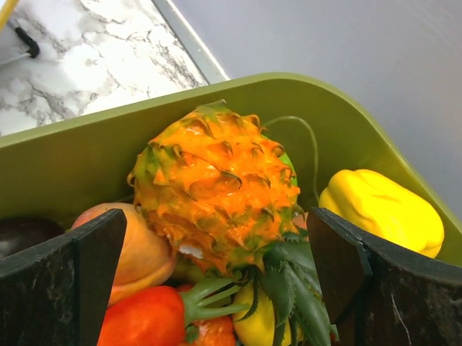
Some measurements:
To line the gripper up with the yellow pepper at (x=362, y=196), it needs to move 10 cm right.
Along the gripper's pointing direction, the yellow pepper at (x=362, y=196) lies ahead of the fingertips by 5 cm.
